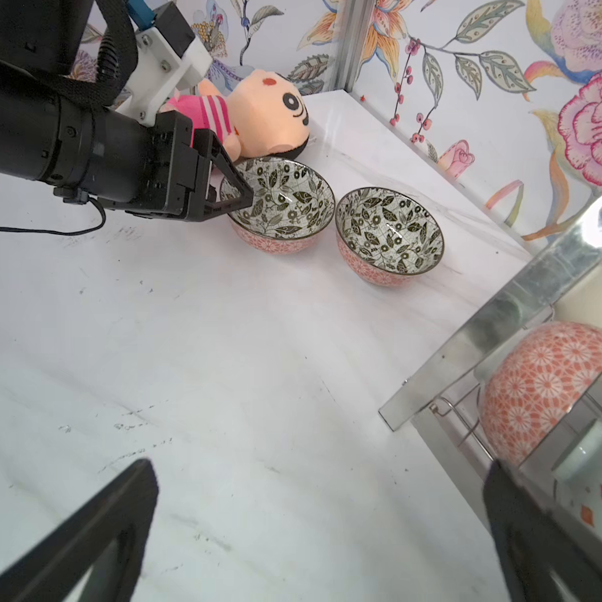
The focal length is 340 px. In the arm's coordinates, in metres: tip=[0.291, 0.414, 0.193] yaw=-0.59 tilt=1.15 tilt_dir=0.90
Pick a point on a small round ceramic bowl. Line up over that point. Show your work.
Small round ceramic bowl: pixel (388, 233)
Going straight down, the gripper lands at: (265, 534)
Offset right in the picture: about 0.118 m
Offset up in the picture: about 0.276 m
Picture right, in the arm's axes = (cos(yaw), sin(yaw)) = (cos(-0.59), sin(-0.59)) = (0.831, -0.556)
Picture up, in the arm's axes = (-sin(yaw), cos(yaw)) = (0.556, 0.831)
Move = offset right * picture right + offset up * picture up = 0.118 * (0.831, -0.556) + 0.276 * (0.556, 0.831) = (0.252, 0.164) m
Target = tip + move = (0.291, 0.414) + (0.252, 0.164) = (0.543, 0.578) m
Length of the move = sqrt(0.252^2 + 0.164^2) = 0.301 m
Lined up before moving (within 0.02 m)? 0.301 >= 0.02, so no
